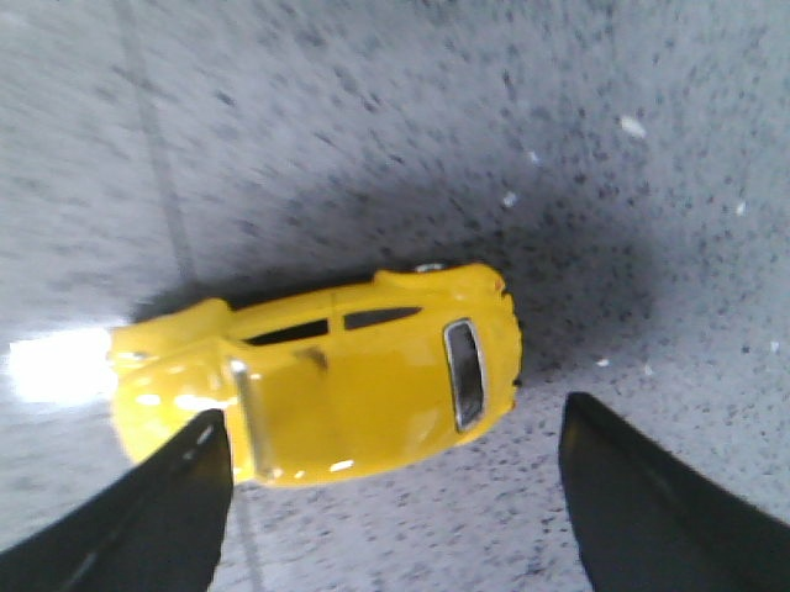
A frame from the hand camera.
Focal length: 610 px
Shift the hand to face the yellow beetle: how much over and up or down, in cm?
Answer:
1.0 cm to the left and 0.2 cm up
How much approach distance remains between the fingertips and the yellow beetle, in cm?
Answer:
2.3 cm
